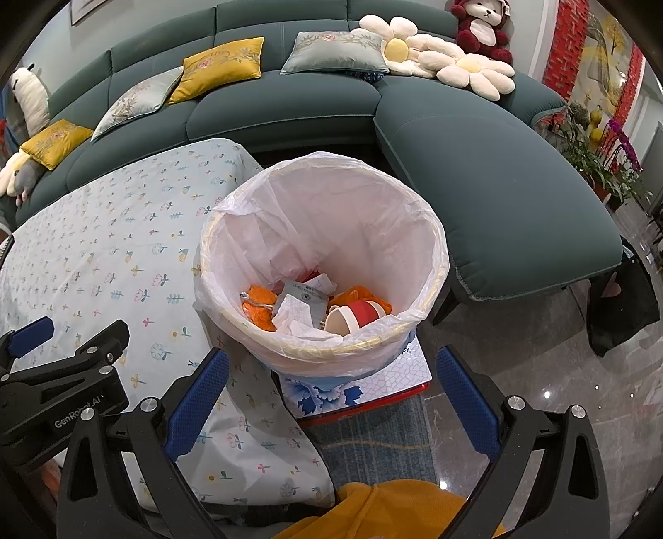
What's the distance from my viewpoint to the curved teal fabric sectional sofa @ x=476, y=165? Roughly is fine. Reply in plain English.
I'd say 47 cm.
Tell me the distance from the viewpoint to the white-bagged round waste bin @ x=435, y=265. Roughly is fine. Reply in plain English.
23 cm or so.
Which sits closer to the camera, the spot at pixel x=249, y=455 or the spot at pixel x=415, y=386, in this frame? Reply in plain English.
the spot at pixel x=249, y=455
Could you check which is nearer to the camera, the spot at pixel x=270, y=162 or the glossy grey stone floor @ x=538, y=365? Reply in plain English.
The glossy grey stone floor @ x=538, y=365 is in front.
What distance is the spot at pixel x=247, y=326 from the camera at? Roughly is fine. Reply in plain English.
It's 19 cm away.
